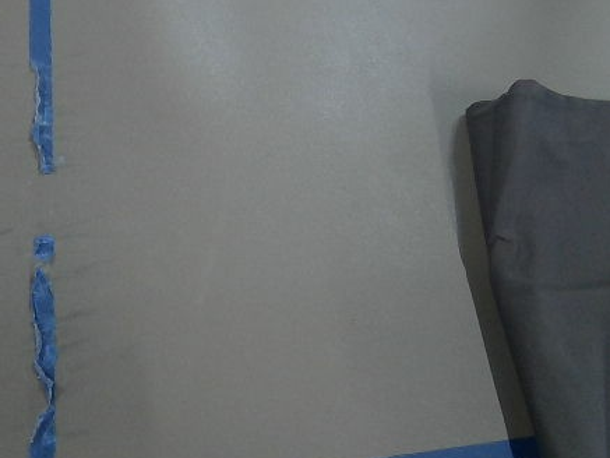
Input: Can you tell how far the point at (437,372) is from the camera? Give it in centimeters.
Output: About 29.9 cm
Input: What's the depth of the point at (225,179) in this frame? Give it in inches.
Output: About 12.2 in
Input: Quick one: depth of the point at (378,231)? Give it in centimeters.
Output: About 32.0 cm
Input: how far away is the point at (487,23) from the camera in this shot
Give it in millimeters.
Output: About 390 mm
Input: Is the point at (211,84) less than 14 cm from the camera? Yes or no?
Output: No
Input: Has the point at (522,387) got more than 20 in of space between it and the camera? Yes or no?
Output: No
